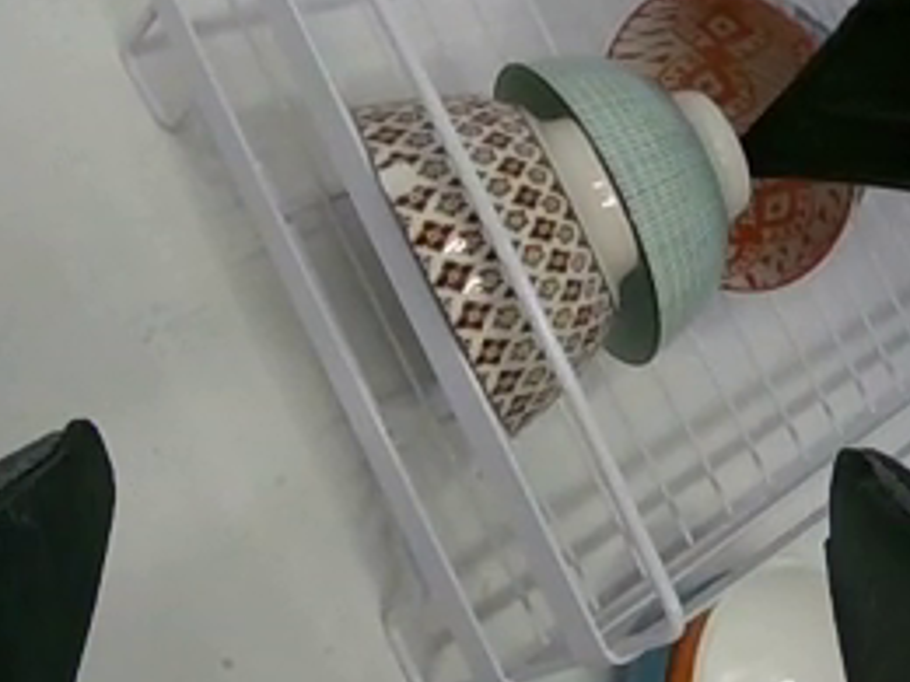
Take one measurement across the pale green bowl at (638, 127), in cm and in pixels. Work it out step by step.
Physical size ~ 9.2 cm
Opposite edges: (574, 60), (688, 320)
Size in the image = sqrt((688 - 574)**2 + (320 - 60)**2) = 284 px
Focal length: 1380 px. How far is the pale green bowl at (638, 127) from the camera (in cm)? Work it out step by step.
Depth = focal length * physical size / size in the image = 1380 * 9.2 / 284 = 44.7 cm
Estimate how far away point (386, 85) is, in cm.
55.3
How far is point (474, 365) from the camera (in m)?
0.391
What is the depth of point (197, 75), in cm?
46.1
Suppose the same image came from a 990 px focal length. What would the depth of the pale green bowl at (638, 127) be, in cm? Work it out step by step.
Depth = focal length * physical size / size in the image = 990 * 9.2 / 284 = 32.1 cm
